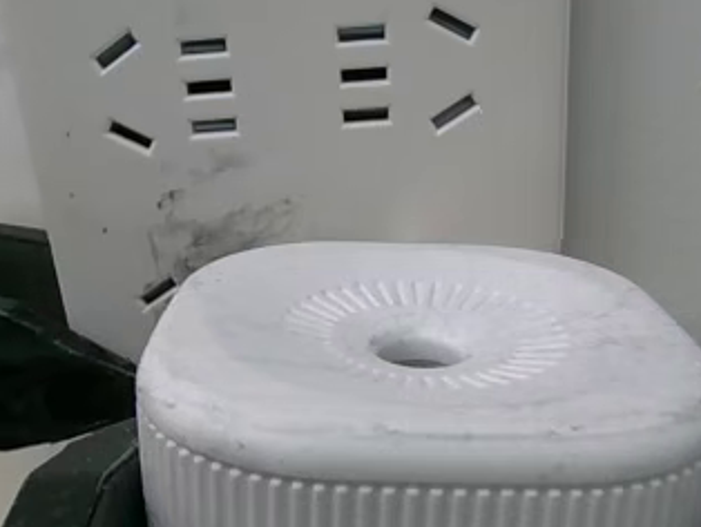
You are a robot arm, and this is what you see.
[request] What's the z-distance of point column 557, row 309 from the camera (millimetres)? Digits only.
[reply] 98
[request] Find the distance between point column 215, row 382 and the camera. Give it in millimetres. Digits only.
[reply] 72
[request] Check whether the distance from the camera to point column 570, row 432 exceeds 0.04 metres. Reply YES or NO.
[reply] YES
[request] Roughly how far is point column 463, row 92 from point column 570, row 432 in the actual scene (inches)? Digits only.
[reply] 2.9
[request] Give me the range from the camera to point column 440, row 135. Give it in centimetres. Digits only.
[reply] 13.3
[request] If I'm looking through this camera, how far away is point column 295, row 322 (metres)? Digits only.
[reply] 0.091
